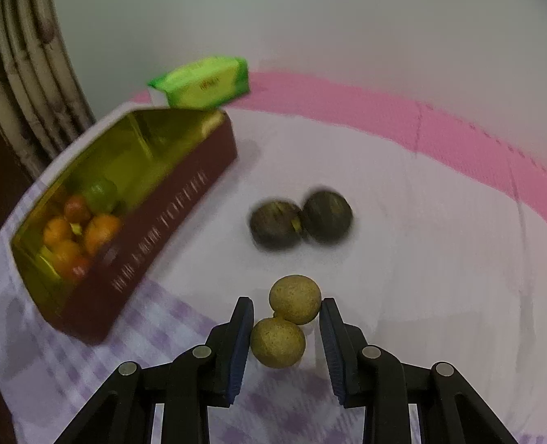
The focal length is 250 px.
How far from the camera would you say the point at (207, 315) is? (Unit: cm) 15.3cm
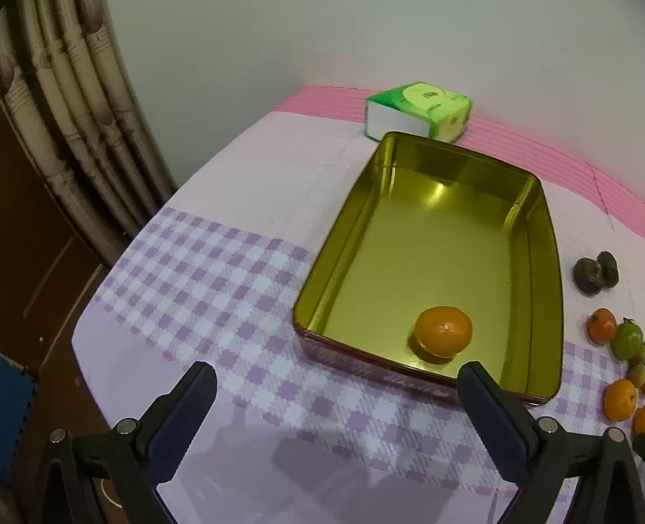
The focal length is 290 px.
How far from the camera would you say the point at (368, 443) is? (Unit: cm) 15.7cm
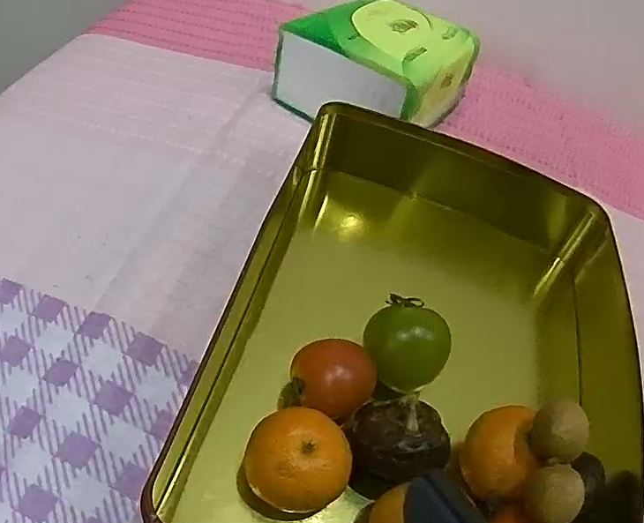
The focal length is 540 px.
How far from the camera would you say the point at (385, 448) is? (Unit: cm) 18.6cm
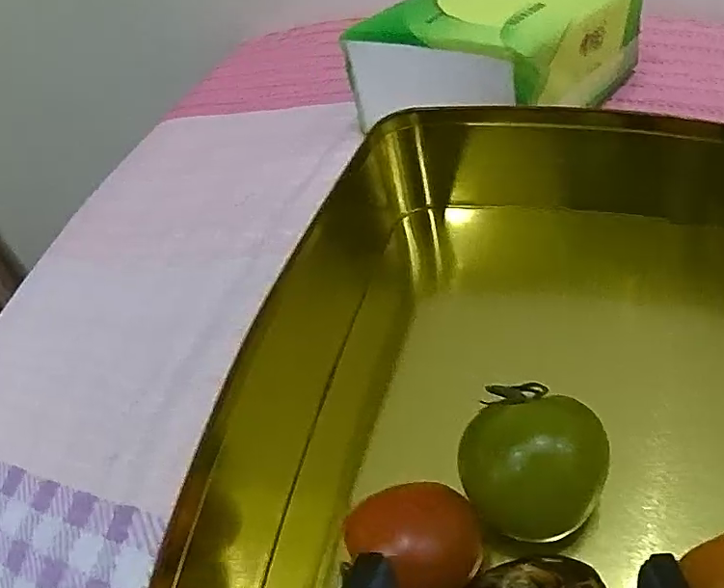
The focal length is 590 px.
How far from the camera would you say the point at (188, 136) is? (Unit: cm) 37.2cm
